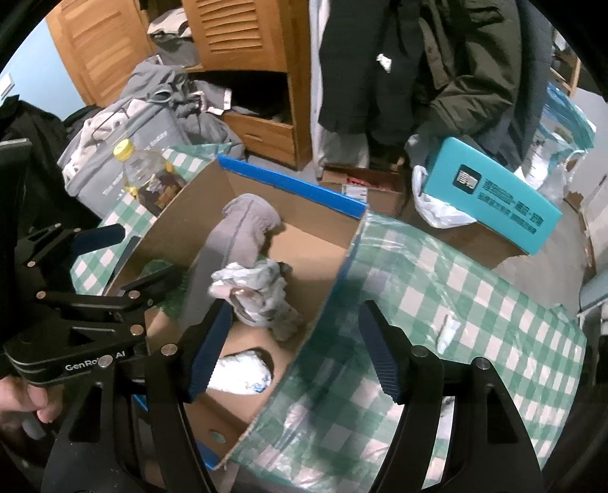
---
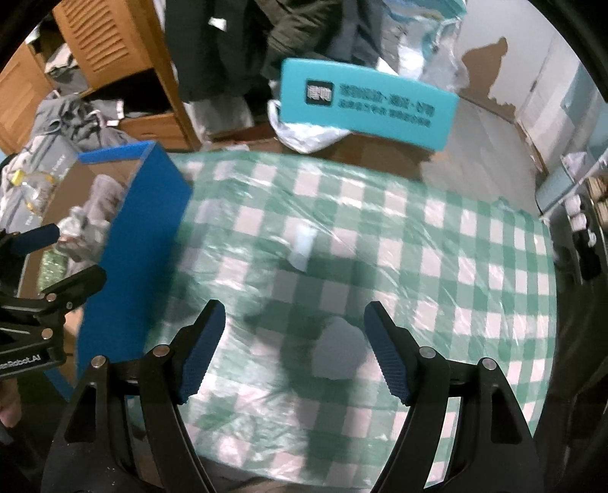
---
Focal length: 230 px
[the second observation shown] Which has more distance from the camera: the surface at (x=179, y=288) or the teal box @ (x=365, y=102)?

The teal box @ (x=365, y=102).

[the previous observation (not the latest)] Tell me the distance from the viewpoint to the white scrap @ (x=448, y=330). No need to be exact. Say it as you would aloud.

Twenty-five centimetres.

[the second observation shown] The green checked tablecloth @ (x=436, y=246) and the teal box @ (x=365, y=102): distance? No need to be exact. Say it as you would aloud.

Twenty-nine centimetres.

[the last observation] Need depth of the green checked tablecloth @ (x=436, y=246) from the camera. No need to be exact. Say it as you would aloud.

Twenty-seven centimetres.

